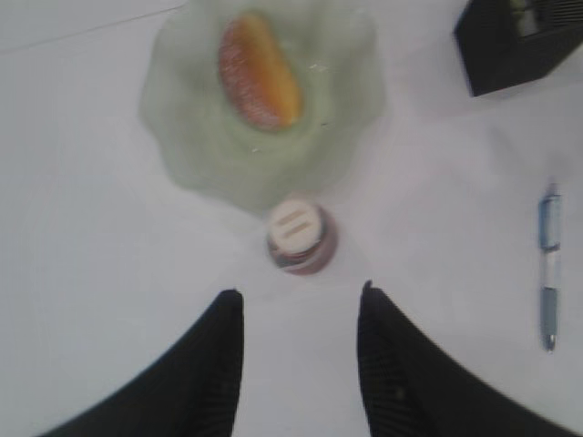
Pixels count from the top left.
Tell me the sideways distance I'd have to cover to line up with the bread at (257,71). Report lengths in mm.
35 mm to the left

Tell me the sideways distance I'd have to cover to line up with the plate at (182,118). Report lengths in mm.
109 mm to the left

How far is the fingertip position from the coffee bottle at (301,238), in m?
Approx. 0.143 m

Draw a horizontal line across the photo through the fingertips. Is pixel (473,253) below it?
No

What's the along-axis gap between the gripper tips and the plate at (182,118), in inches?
Approx. 12.8 in

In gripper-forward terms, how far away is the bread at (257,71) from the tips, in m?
Approx. 0.306 m

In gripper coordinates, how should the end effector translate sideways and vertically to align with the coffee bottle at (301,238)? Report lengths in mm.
2 mm to the right, 40 mm down

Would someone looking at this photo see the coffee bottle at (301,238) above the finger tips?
Yes

